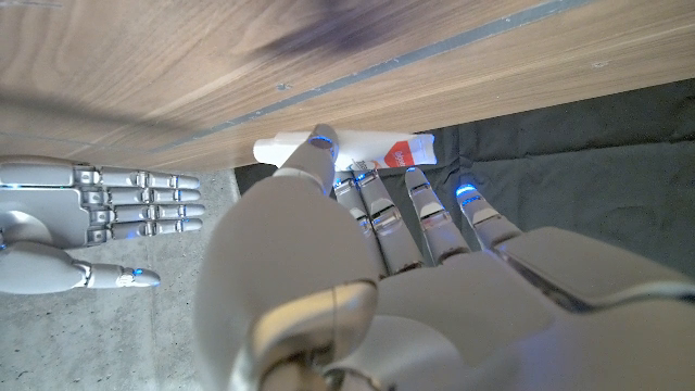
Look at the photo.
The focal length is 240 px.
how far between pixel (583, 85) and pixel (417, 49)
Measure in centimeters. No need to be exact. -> 26 cm
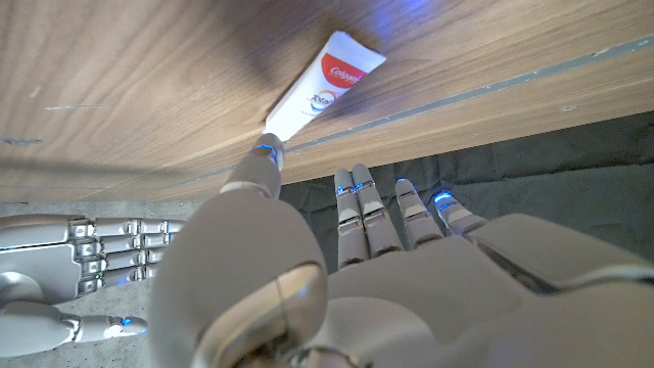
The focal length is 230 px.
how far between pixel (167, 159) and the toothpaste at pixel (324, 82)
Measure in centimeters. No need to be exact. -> 27 cm
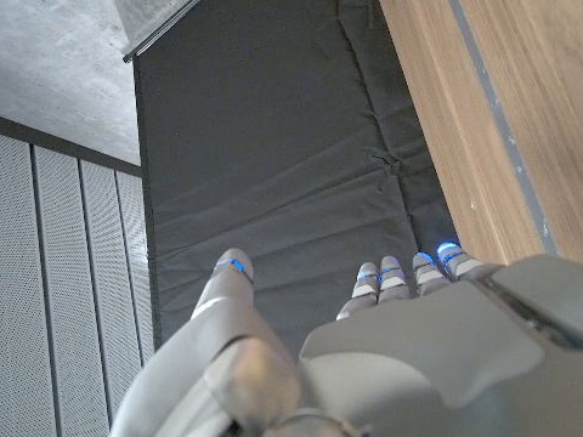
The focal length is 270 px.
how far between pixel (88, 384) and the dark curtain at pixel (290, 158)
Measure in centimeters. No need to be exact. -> 130 cm
